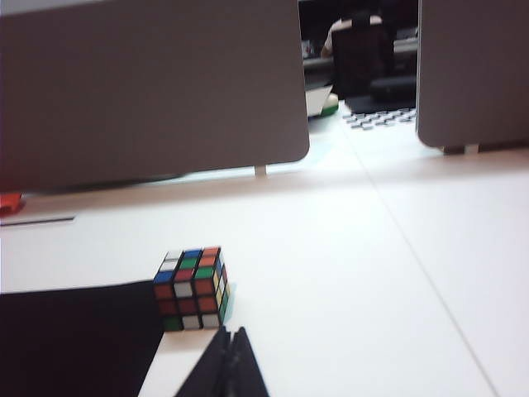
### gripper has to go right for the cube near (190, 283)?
nope

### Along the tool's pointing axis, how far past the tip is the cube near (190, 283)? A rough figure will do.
18 centimeters

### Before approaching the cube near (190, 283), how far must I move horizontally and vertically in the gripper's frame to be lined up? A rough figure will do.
left by 7 centimeters and down by 16 centimeters

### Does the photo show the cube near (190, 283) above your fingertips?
yep

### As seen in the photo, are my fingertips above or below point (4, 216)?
below

